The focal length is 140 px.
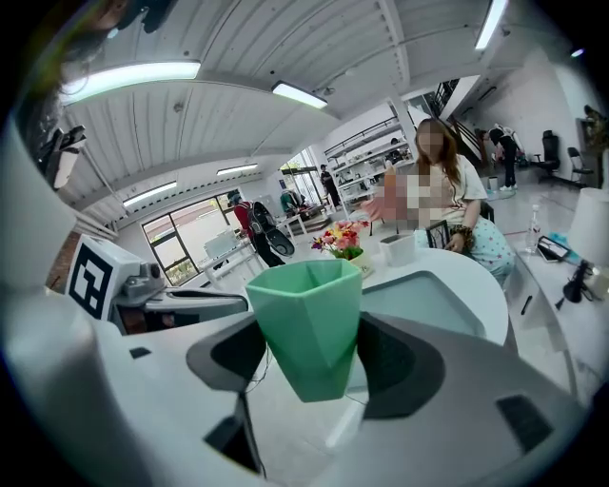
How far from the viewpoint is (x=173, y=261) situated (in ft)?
11.046

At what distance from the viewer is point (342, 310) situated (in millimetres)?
77

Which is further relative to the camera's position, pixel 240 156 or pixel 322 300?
pixel 240 156

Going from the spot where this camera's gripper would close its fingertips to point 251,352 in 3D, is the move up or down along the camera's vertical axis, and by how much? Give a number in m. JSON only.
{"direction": "down", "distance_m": 0.022}

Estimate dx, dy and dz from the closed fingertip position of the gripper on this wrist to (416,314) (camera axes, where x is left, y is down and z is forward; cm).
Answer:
(-23.0, 9.4, 13.0)

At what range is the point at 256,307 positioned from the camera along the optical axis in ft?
0.274

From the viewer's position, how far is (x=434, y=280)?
285 millimetres

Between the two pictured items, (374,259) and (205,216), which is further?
(205,216)

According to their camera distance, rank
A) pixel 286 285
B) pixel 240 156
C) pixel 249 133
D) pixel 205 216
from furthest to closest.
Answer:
1. pixel 205 216
2. pixel 240 156
3. pixel 249 133
4. pixel 286 285

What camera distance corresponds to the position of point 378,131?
2416 millimetres

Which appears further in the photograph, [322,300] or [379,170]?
[379,170]

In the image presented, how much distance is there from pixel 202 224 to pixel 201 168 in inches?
72.38

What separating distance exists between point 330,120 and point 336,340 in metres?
4.386

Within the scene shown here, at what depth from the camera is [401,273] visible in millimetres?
376

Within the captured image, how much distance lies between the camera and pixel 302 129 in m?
3.148

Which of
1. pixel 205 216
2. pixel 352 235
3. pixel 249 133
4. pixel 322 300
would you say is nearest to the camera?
pixel 322 300

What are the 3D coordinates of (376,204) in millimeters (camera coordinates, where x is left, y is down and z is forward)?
(-1052, -579, 2043)

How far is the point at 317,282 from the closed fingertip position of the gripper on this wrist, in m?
0.027

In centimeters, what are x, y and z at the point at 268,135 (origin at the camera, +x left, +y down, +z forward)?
(88.3, -246.2, 280.0)

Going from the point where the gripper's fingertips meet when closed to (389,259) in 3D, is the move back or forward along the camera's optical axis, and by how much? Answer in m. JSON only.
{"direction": "forward", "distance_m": 0.318}

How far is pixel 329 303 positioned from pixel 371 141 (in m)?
4.003

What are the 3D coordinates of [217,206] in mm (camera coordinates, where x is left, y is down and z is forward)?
(3027, -1214, 4327)

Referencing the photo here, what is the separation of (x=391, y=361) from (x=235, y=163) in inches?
179.95

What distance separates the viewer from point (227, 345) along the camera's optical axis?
6.3cm

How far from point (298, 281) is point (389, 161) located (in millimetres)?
3615

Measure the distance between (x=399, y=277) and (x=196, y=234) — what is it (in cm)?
513.1

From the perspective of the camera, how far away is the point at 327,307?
0.071 metres
